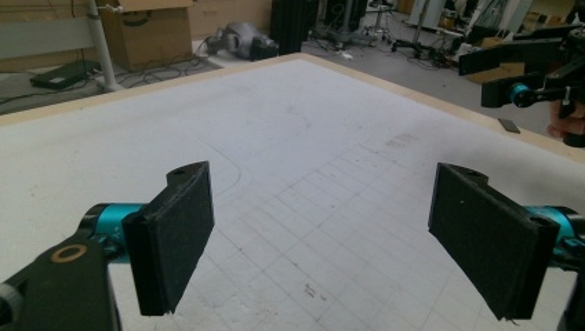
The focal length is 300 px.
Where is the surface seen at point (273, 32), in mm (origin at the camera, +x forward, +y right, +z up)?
(3054, -193, 1363)

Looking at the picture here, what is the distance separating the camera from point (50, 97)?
1.701 metres

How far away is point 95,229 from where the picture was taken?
2.97 inches

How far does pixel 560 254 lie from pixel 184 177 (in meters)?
0.097

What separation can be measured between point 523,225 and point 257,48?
252.6 centimetres

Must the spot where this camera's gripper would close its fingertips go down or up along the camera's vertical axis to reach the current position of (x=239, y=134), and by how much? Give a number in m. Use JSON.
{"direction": "up", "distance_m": 0.043}

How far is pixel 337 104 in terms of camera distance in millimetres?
441

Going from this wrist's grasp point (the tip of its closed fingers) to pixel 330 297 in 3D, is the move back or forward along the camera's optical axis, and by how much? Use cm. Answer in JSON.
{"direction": "forward", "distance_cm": 7.8}

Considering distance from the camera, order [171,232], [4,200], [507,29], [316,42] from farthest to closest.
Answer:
[316,42], [507,29], [4,200], [171,232]

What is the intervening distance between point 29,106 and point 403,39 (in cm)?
369.4

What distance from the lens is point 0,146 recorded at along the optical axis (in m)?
0.282

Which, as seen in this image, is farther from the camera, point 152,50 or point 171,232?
point 152,50

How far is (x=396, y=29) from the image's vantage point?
4029mm

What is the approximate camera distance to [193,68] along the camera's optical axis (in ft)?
7.596

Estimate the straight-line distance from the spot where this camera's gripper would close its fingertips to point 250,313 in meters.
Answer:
0.109

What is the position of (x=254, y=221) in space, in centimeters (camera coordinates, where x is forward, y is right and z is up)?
(23.8, -3.0, -4.4)

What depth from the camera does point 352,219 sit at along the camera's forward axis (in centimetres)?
25.0

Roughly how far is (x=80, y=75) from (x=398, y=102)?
2135 millimetres

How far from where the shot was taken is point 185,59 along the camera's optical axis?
7.874 ft

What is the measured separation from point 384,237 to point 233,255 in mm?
118

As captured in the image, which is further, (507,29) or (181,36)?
(507,29)

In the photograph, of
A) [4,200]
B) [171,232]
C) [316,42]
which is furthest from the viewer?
[316,42]

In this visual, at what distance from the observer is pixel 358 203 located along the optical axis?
0.880 ft

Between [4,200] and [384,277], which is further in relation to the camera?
[4,200]

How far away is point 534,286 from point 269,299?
15.0 centimetres

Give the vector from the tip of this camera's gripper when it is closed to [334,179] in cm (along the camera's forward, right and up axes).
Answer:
(17.9, 3.1, -0.7)

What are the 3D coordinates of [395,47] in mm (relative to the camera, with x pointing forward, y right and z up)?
(3351, 1152, 1327)
